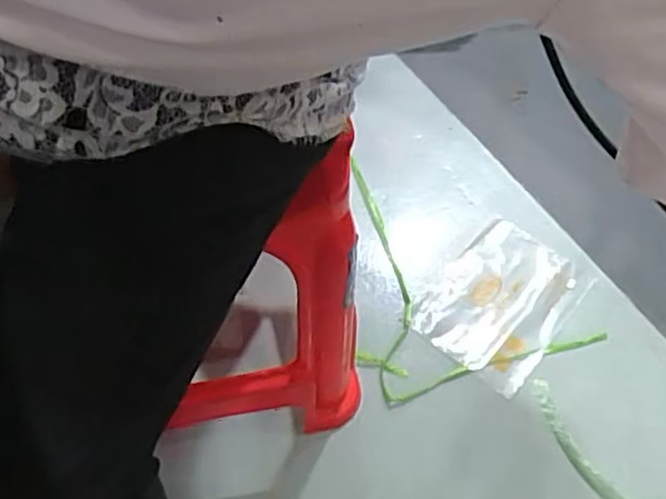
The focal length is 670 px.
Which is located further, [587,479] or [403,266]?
[403,266]

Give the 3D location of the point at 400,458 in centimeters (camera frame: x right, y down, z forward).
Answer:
(9.5, 29.4, 93.8)

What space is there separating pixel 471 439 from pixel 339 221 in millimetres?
464

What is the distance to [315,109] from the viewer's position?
45.9 centimetres

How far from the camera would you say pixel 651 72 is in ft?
0.733

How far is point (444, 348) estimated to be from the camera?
1.041 m

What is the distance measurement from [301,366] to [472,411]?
0.308 meters

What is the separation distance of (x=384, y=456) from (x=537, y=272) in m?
0.416

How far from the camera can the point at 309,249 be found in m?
0.676

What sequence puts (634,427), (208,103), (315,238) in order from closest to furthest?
(208,103) < (315,238) < (634,427)

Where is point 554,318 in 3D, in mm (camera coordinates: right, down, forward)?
(364, 114, 1102)

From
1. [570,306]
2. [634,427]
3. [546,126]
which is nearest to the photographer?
[634,427]

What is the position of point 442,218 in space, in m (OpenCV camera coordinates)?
(0.197, -0.056, 1.205)

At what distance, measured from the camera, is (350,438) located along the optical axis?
940mm

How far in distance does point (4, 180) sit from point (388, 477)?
627mm

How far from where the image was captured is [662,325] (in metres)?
1.106

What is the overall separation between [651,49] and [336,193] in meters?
0.420

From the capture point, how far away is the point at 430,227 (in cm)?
118.7

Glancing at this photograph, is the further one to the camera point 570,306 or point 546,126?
point 546,126

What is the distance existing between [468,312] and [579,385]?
204 millimetres

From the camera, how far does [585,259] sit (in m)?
1.161

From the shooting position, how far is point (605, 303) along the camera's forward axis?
112.8cm

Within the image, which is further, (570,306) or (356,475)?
(570,306)
